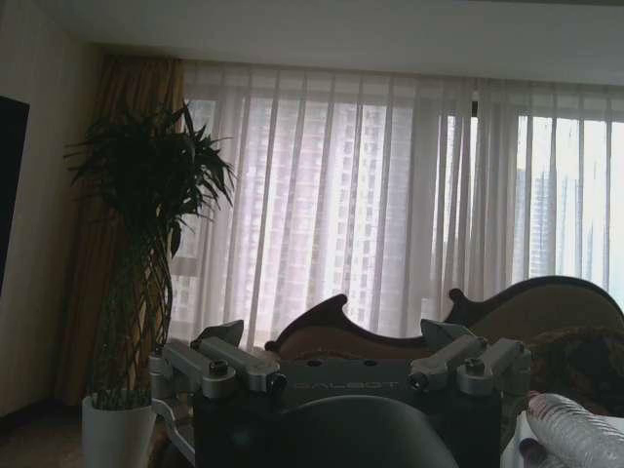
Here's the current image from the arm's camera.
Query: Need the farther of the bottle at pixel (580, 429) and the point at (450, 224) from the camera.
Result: the point at (450, 224)
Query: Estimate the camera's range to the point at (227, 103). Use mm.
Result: around 2624 mm
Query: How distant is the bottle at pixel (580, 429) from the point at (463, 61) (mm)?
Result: around 2263 mm
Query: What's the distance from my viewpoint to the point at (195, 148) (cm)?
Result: around 180.6 cm
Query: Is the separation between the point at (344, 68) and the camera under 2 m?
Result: no
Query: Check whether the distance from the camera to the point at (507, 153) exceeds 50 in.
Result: yes
